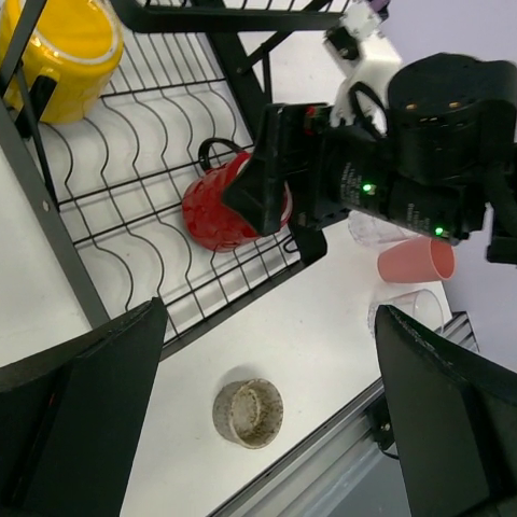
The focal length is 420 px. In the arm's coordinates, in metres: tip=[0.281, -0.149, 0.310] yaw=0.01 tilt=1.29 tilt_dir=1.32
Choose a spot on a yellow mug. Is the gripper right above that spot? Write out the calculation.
Yellow mug: at (73, 49)
Going straight down, the gripper lands at: (53, 358)
Gap right in the image ≈ -0.051 m, ignoring height (the point only appears right of the landing spot because of the viewpoint)
Gap up in the image ≈ 0.219 m
Image right, in the arm's axes = (cos(yaw), sin(yaw)) = (cos(0.01), sin(0.01)) = (1.000, 0.010)
Image up, in the arm's axes = (-sin(yaw), cos(yaw)) = (-0.010, 1.000)
Move = gap right × image right + gap up × image up = -0.051 × (1.000, 0.010) + 0.219 × (-0.010, 1.000) = (-0.053, 0.218) m
New position = tip + move = (0.281, -0.149) + (-0.053, 0.218) = (0.228, 0.069) m
Length of the move = √((-0.053)² + 0.218²) = 0.224 m
Lined up (within 0.02 m)? 0.224 ≥ 0.02, so no
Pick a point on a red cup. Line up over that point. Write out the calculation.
Red cup: at (217, 228)
Going straight down, the gripper lands at: (53, 358)
Gap right in the image ≈ 0.112 m
Gap up in the image ≈ 0.131 m
Image right, in the arm's axes = (cos(yaw), sin(yaw)) = (cos(0.01), sin(0.01)) = (1.000, 0.010)
Image up, in the arm's axes = (-sin(yaw), cos(yaw)) = (-0.010, 1.000)
Move = gap right × image right + gap up × image up = 0.112 × (1.000, 0.010) + 0.131 × (-0.010, 1.000) = (0.111, 0.132) m
New position = tip + move = (0.281, -0.149) + (0.111, 0.132) = (0.392, -0.017) m
Length of the move = √(0.111² + 0.132²) = 0.172 m
Already lined up (within 0.02 m)? 0.172 ≥ 0.02, so no
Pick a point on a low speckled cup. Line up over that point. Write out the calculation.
Low speckled cup: at (248, 406)
Going straight down, the gripper lands at: (53, 358)
Gap right in the image ≈ 0.210 m
Gap up in the image ≈ -0.041 m
Image right, in the arm's axes = (cos(yaw), sin(yaw)) = (cos(0.01), sin(0.01)) = (1.000, 0.010)
Image up, in the arm's axes = (-sin(yaw), cos(yaw)) = (-0.010, 1.000)
Move = gap right × image right + gap up × image up = 0.210 × (1.000, 0.010) + (-0.041) × (-0.010, 1.000) = (0.210, -0.039) m
New position = tip + move = (0.281, -0.149) + (0.210, -0.039) = (0.491, -0.188) m
Length of the move = √(0.210² + (-0.039)²) = 0.214 m
Already lined up (within 0.02 m)? 0.214 ≥ 0.02, so no
